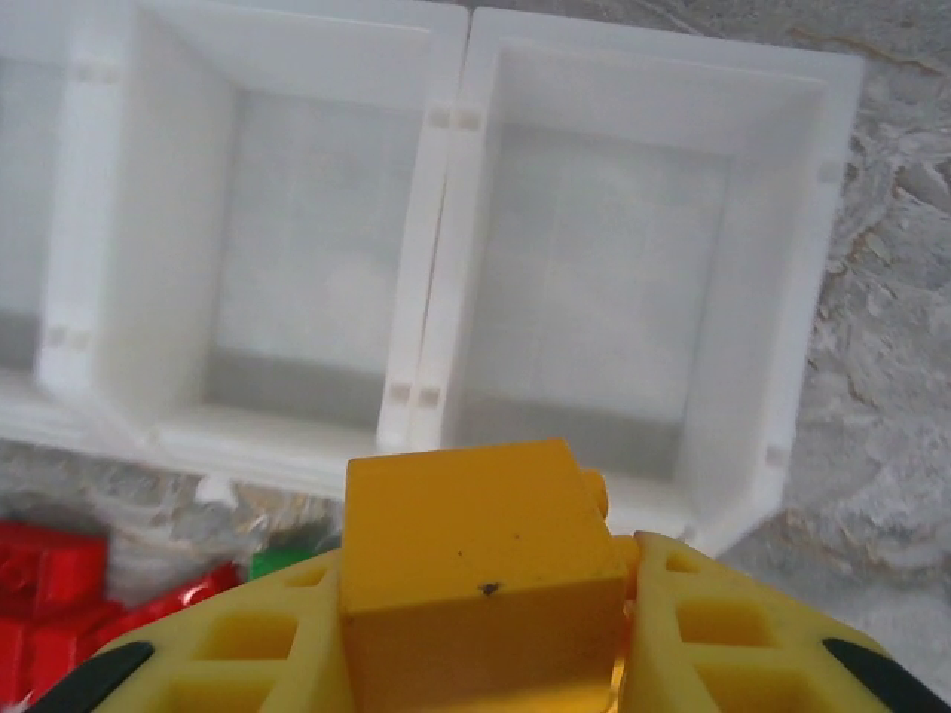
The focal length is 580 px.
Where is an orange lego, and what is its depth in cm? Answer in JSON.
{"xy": [483, 578], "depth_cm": 7.2}
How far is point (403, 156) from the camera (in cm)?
25.9
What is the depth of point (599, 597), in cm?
7.2
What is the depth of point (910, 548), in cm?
25.6
